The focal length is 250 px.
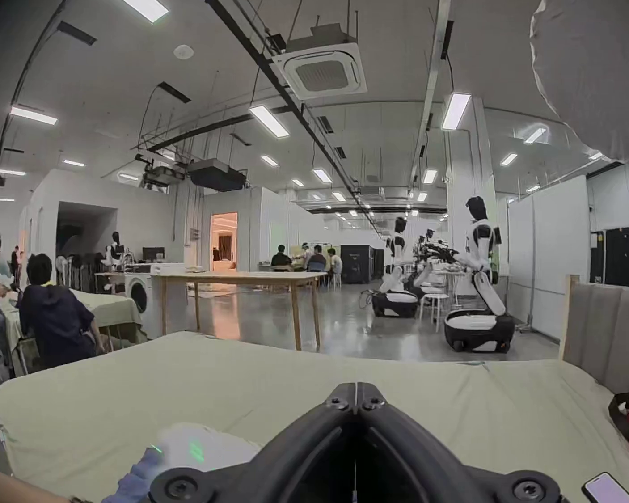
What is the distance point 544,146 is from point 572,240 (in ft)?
22.098

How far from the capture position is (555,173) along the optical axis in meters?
6.100

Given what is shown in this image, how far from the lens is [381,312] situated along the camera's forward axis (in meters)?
3.655

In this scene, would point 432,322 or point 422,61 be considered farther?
point 422,61

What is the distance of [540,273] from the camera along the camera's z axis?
2178 millimetres

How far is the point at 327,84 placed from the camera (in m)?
3.038

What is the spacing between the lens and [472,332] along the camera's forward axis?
1.908 metres

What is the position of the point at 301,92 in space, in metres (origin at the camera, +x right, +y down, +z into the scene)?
(-0.268, -2.298, 3.263)

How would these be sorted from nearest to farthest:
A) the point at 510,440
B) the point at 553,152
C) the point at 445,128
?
the point at 510,440
the point at 445,128
the point at 553,152

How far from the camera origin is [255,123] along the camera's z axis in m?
7.371

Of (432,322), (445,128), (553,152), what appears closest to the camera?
(432,322)

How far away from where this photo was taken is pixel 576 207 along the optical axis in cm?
153.7

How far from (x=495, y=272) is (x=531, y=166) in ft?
26.445

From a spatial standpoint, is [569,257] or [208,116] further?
[208,116]

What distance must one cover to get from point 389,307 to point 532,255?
85.74 inches

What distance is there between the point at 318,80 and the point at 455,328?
3.434 m

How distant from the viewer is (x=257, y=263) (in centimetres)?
730.2

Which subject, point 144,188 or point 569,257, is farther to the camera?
point 144,188

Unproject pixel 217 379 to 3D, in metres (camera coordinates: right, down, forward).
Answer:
(-0.356, 0.432, 0.780)

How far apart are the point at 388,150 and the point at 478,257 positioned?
7368mm

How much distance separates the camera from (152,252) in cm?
663.5

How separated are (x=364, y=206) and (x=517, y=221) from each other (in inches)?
239.04

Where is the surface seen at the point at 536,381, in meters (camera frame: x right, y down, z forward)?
(0.740, 0.431, 0.547)
